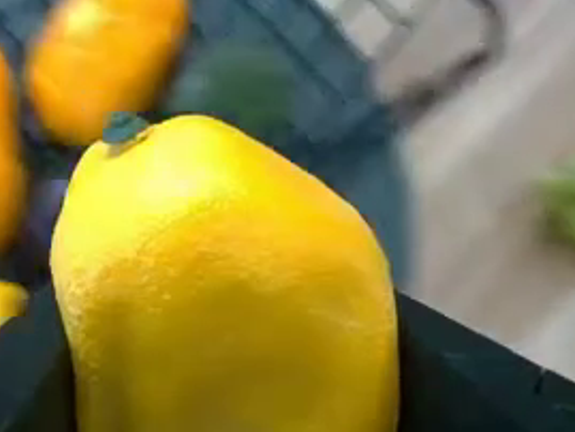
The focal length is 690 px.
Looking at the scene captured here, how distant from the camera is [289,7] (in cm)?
40.6

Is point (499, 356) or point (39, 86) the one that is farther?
point (39, 86)

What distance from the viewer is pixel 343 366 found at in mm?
87

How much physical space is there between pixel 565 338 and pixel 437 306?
2.81 inches

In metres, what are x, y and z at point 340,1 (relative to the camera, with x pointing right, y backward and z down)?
(0.031, -0.422, -0.129)

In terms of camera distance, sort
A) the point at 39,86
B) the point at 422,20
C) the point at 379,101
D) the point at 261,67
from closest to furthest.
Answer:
the point at 39,86
the point at 261,67
the point at 379,101
the point at 422,20

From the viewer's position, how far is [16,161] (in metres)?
0.277

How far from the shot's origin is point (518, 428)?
69 millimetres

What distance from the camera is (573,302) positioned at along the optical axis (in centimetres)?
39.3

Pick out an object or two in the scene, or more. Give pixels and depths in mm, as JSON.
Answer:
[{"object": "yellow lemon", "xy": [225, 341], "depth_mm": 83}]

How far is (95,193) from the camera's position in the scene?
0.295 ft

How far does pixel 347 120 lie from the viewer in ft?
1.272

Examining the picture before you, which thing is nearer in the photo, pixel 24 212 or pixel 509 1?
pixel 24 212

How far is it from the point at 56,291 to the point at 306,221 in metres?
0.034

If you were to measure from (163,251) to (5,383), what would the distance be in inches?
0.95

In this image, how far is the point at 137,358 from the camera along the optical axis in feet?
0.268

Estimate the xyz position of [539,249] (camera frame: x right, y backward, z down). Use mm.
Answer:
(133, -399, 17)

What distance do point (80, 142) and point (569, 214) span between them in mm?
256
